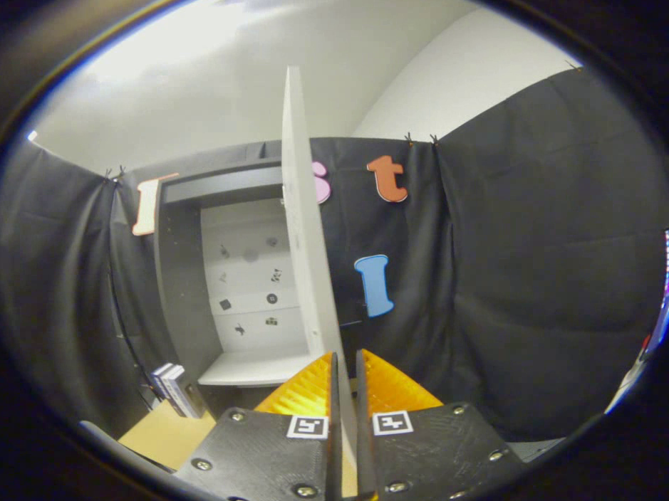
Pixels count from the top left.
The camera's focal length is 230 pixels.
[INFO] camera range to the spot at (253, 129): 175.7 cm
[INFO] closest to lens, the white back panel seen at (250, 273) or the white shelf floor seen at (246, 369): the white shelf floor
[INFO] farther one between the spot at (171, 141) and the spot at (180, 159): the spot at (171, 141)
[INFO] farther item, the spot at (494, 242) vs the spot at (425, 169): the spot at (425, 169)
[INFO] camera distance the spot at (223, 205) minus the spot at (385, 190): -30.9 cm
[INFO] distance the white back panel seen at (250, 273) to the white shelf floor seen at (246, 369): 36.9 cm
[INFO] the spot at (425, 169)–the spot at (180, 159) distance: 129.7 cm
